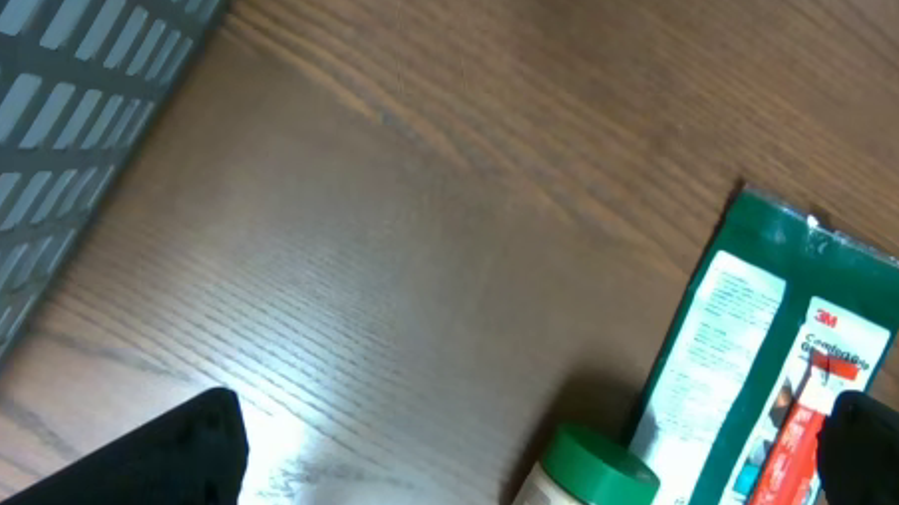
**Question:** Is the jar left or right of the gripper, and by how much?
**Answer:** 0.030 m to the right

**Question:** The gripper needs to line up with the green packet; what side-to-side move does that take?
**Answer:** 0.171 m to the right

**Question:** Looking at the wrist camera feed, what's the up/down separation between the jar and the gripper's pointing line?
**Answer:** 0.222 m down

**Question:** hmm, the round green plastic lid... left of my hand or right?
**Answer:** right

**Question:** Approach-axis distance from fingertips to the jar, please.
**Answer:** about 0.163 m

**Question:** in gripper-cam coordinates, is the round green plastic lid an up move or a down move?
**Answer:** down

